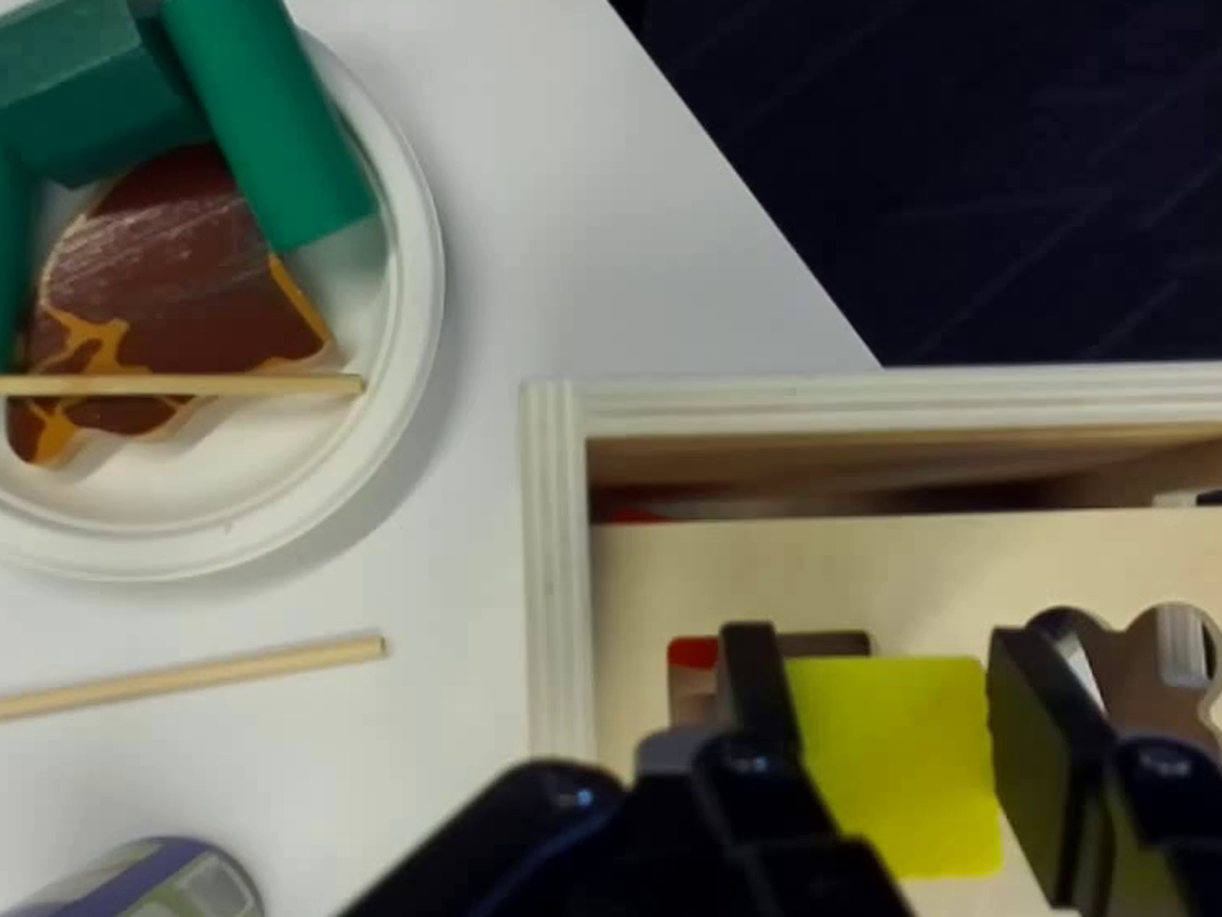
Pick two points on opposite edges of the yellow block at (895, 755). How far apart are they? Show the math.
True size ≈ 3.2 cm
Endpoints: (884, 658), (911, 881)
Apparent size = √((911 − 884)² + (881 − 658)²) = 225 px
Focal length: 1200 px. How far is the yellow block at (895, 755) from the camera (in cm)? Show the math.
Depth = focal length × true size / apparent size = 1200 × 3.2 / 225 = 17.1 cm
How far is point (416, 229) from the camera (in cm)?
31.0
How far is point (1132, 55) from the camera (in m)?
1.215
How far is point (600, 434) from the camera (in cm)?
17.9
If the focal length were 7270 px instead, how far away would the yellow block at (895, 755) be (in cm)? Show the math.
Depth = focal length × true size / apparent size = 7270 × 3.2 / 225 = 103.4 cm
